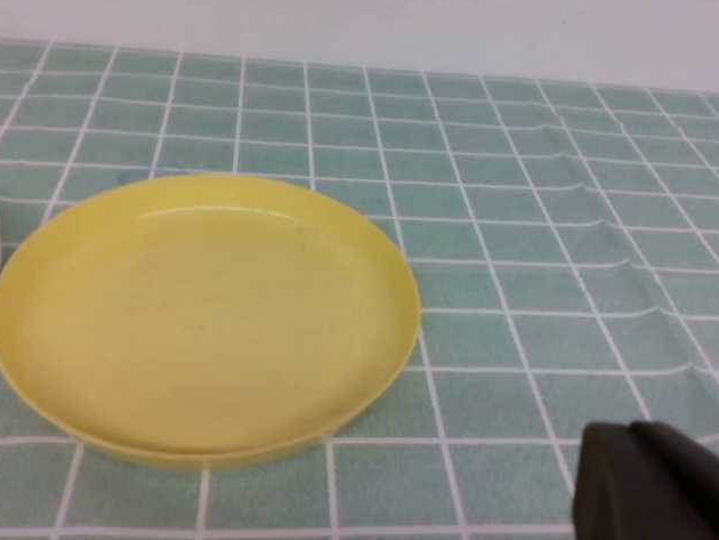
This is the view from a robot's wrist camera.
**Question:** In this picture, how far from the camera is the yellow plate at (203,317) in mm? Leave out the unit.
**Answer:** 324

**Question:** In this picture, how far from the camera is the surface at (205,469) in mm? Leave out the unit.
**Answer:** 262

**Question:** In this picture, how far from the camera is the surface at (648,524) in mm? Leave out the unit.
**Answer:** 80

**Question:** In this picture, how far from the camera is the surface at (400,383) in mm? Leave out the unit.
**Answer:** 310

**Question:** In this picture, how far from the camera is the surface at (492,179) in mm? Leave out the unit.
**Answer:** 456

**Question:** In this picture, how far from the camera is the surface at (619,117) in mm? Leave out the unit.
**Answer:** 550

